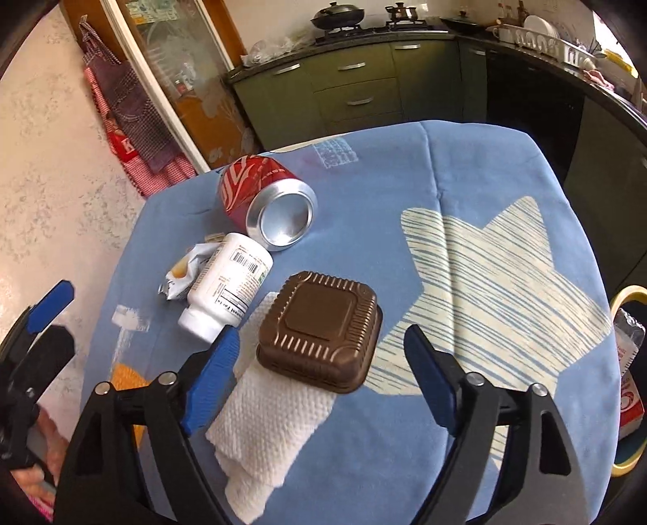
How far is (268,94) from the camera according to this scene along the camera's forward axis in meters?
1.103

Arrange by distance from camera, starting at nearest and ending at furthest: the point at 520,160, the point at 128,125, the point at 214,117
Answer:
1. the point at 520,160
2. the point at 128,125
3. the point at 214,117

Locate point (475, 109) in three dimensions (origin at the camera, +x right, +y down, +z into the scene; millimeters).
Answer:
(833, -833, 947)

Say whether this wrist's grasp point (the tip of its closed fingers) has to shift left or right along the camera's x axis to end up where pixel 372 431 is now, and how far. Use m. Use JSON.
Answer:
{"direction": "right", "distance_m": 0.030}

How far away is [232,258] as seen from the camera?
0.173 m

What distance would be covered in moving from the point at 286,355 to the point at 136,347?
0.691 ft

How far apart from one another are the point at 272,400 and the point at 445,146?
280 millimetres

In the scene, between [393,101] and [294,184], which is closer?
[294,184]

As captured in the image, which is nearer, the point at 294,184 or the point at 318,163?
the point at 294,184

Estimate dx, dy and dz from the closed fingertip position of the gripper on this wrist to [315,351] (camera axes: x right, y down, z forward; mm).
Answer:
(-4, 8, -8)

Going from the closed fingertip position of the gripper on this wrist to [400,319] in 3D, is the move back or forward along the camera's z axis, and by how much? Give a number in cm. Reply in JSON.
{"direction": "forward", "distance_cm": 2.8}

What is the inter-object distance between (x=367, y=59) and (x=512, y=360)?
4.539 ft

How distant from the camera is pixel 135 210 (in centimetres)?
80.0

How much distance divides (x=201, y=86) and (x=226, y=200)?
1052mm

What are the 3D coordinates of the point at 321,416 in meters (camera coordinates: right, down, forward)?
(0.001, 0.088, 0.125)

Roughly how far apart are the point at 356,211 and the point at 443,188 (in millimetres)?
87

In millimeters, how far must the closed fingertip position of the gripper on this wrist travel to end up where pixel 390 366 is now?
51

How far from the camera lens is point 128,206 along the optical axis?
0.763 meters

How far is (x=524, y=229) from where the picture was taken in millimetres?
158

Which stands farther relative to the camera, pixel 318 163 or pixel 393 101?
pixel 393 101

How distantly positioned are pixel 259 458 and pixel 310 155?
29.2 centimetres

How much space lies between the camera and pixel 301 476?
4.45 inches

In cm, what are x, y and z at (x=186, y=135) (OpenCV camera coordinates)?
(-48.5, -46.9, 71.6)

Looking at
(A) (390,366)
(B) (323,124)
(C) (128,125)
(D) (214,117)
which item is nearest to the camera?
(A) (390,366)

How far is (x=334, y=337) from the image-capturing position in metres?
0.123

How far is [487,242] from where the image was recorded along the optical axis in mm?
166

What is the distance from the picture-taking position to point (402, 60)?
910 millimetres
